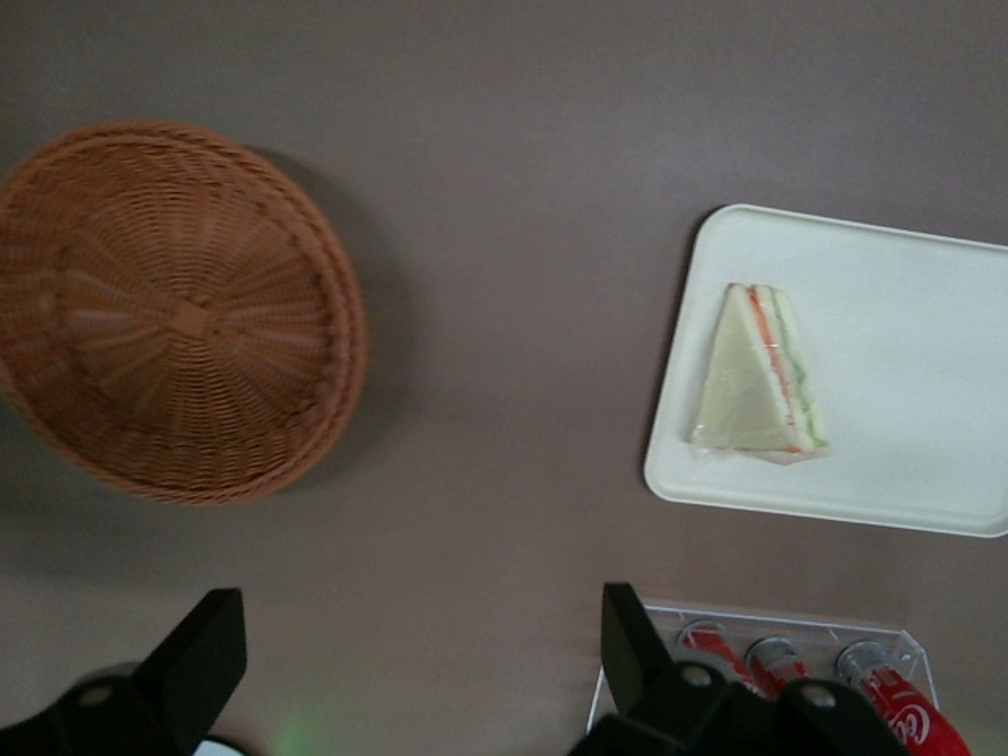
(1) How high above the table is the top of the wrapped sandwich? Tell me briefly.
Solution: Its top is 3.1 centimetres up.
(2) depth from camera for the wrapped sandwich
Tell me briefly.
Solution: Its depth is about 53.9 centimetres.
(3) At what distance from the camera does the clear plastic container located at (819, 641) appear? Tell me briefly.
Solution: I'd say 62.1 centimetres.
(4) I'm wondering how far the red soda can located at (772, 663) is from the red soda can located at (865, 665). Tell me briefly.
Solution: Around 9.1 centimetres.
